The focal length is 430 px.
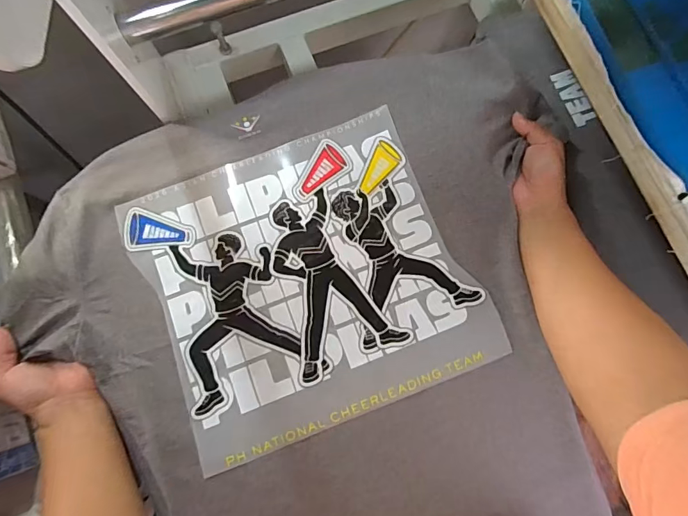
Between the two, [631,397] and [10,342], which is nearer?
[631,397]

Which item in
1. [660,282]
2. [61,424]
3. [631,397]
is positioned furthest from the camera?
[660,282]

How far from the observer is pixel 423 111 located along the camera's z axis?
19.35 inches

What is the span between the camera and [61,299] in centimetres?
46.3

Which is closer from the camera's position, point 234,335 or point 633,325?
point 633,325

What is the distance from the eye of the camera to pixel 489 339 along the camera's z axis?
45.4 centimetres

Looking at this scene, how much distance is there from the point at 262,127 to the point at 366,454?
38.2 centimetres

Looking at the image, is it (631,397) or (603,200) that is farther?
(603,200)

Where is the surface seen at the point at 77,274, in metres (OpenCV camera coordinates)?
(-0.285, 0.016, 0.462)

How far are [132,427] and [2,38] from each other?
36.7 cm

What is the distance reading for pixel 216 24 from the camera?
1.957 feet

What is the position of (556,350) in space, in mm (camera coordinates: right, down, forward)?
(194, 84, 390)

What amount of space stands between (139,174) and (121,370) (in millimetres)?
219

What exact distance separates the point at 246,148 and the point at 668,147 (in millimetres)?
423

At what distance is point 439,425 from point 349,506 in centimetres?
11.7

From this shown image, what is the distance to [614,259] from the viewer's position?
48.9 centimetres

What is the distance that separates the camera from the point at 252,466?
43.5 cm

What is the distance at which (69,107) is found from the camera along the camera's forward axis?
0.650m

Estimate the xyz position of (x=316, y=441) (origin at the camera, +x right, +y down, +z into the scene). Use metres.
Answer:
(-0.028, 0.184, 0.438)

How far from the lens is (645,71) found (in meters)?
0.380

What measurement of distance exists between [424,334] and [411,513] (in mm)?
171

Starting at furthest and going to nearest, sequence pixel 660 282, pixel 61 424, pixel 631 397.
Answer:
pixel 660 282 > pixel 61 424 > pixel 631 397

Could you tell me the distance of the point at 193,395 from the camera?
448mm
